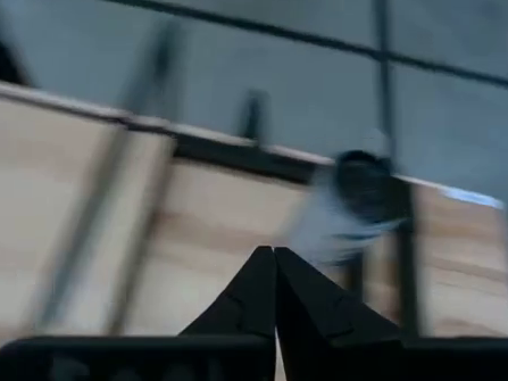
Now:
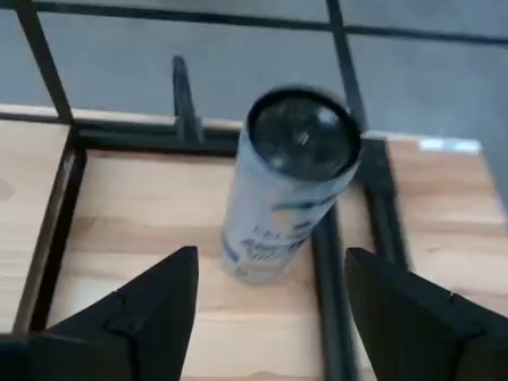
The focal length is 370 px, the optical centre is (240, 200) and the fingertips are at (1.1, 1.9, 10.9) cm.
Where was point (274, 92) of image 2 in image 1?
[352, 152]
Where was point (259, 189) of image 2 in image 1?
[325, 219]
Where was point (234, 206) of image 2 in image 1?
[295, 224]
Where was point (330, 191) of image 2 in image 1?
[377, 231]
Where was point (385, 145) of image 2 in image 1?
[411, 187]
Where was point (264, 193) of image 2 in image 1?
[329, 224]
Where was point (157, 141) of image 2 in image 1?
[230, 158]
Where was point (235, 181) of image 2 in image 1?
[297, 204]
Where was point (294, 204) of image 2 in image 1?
[350, 235]
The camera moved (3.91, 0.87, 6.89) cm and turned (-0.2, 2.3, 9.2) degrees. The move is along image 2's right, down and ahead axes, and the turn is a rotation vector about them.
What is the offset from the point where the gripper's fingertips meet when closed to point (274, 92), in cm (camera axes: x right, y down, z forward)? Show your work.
In image 1: (352, 152)
Lens distortion: small
With the camera's turn undone = (352, 152) rotated by (0.2, -2.3, -9.2) degrees = (327, 135)
Disparity in x = 327 - 274 = 53 px
Pixels from centre = 327 - 240 = 87 px
Depth = (focal length * move right - pixels from centre * move ahead) / disparity = (370 * 3.91 - 87 * 6.89) / 53 = (1446.7 - 599.43) / 53 = 847.27 / 53 = 16.0 cm
Right of the camera = (x - centre x) * depth / focal length = (274 - 240) * 16.0 / 370 = 1.5 cm
Down from the camera = (y - centre y) * depth / focal length = (92 - 200) * 16.0 / 370 = -4.7 cm
Offset = (right, down, depth) - fingertips = (1.5, -4.7, 16.0) - (1.1, 1.9, 10.9) = (0.4, -6.6, 5.1) cm
Is that point where the fingertips would close? no
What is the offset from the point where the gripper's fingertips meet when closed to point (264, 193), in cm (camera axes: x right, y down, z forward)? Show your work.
In image 1: (329, 224)
Lens distortion: small
With the camera's turn undone = (329, 224) rotated by (0.2, -2.3, -9.2) degrees = (316, 209)
Disparity in x = 316 - 264 = 52 px
Pixels from centre = 316 - 240 = 76 px
Depth = (focal length * move right - pixels from centre * move ahead) / disparity = (370 * 3.91 - 76 * 6.89) / 52 = (1446.7 - 523.64) / 52 = 923.06 / 52 = 17.8 cm
Right of the camera = (x - centre x) * depth / focal length = (264 - 240) * 17.8 / 370 = 1.2 cm
Down from the camera = (y - centre y) * depth / focal length = (193 - 200) * 17.8 / 370 = -0.3 cm
Offset = (right, down, depth) - fingertips = (1.2, -0.3, 17.8) - (1.1, 1.9, 10.9) = (0.1, -2.2, 6.9) cm
Is that point where the fingertips would close? no
